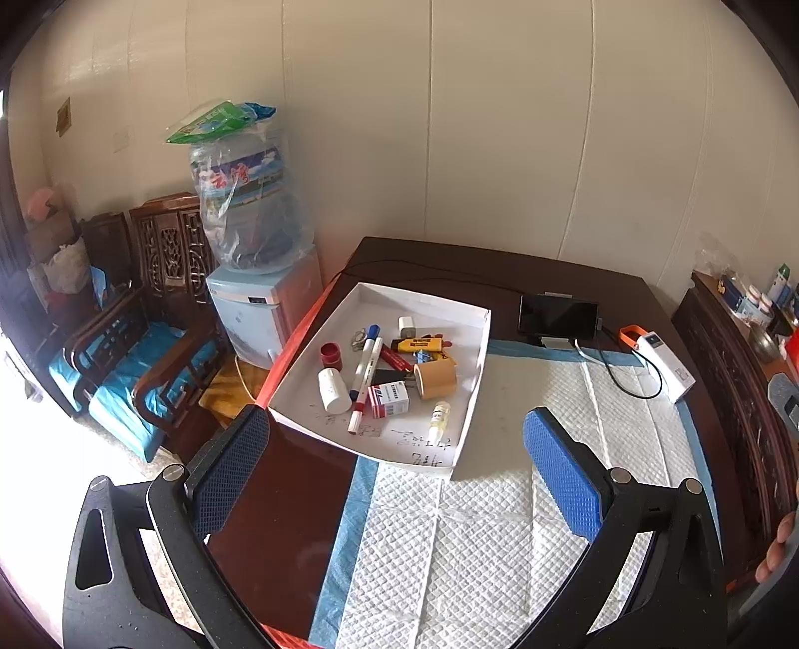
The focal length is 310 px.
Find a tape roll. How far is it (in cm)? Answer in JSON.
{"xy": [437, 379], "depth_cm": 39.5}
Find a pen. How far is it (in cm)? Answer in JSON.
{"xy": [359, 400], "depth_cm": 40.2}
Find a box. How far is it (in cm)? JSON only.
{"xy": [398, 440], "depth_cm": 37.2}
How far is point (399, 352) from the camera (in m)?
0.486
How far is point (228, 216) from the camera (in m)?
0.604
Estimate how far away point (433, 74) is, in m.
0.532
